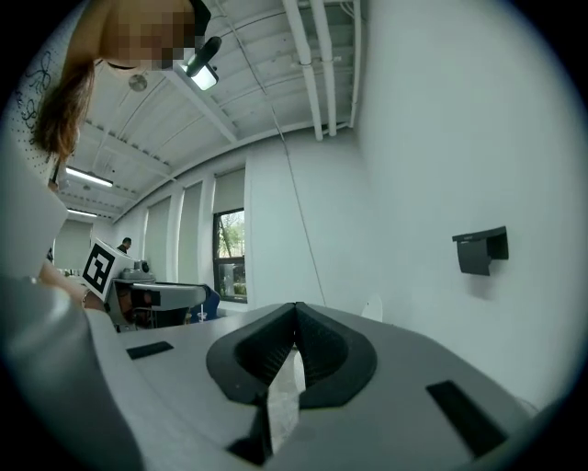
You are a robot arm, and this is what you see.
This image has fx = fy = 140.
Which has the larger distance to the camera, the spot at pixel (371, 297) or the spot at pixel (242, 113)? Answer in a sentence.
The spot at pixel (242, 113) is the more distant one.

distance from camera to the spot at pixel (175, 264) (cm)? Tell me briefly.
Maybe 203 cm.

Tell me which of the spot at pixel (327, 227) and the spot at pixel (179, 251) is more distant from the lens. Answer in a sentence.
The spot at pixel (179, 251) is further.

